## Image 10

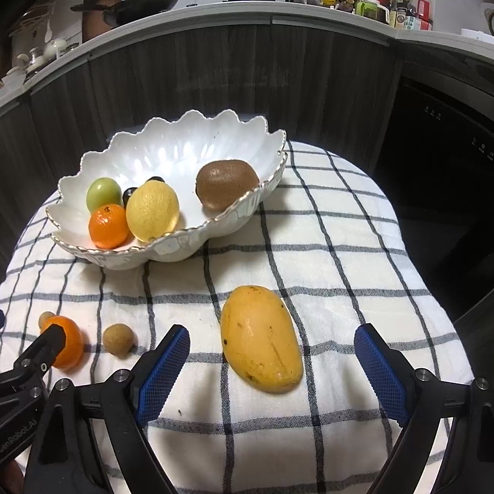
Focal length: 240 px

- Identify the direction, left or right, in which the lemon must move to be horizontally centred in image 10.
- Right.
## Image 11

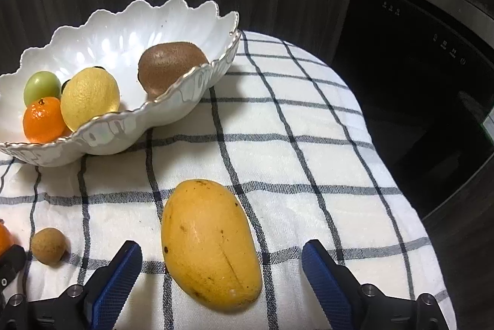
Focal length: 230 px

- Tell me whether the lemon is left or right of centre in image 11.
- Left.
